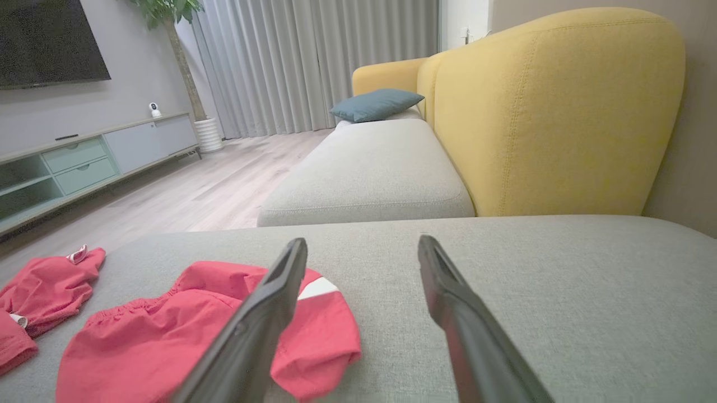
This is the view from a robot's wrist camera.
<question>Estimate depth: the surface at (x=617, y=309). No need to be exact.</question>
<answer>approximately 0.3 m</answer>
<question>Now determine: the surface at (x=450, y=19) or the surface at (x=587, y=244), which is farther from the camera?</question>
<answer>the surface at (x=450, y=19)</answer>
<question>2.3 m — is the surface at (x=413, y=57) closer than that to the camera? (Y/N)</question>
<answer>N</answer>
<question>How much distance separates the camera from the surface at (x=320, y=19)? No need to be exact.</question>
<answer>approximately 3.2 m</answer>
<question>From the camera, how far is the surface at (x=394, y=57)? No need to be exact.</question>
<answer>approximately 3.3 m</answer>
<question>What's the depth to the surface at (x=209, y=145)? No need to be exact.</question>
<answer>approximately 3.2 m</answer>
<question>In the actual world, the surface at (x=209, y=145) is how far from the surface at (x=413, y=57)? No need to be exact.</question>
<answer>approximately 2.6 m</answer>
